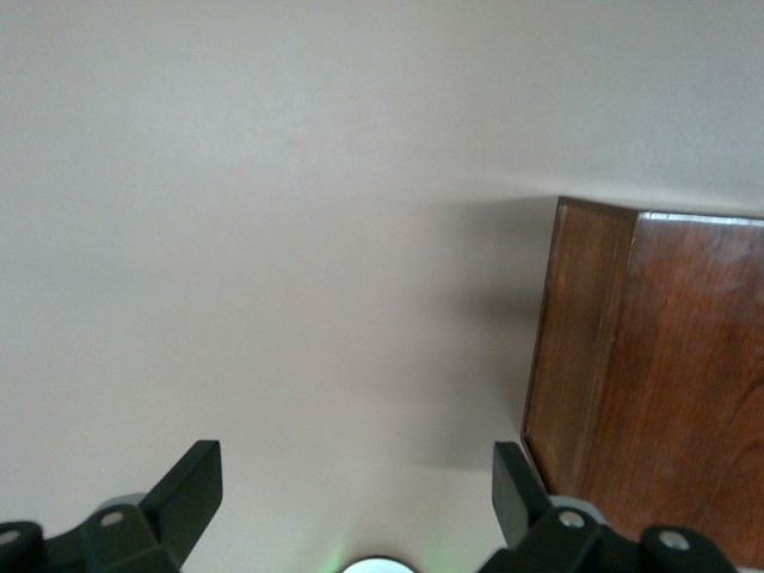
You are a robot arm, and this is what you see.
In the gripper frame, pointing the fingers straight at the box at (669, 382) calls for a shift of 10.4 inches right and 1.6 inches down.
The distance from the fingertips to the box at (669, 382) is 14.4 inches.
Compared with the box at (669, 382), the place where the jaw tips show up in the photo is lower.
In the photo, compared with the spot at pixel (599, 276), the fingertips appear lower.
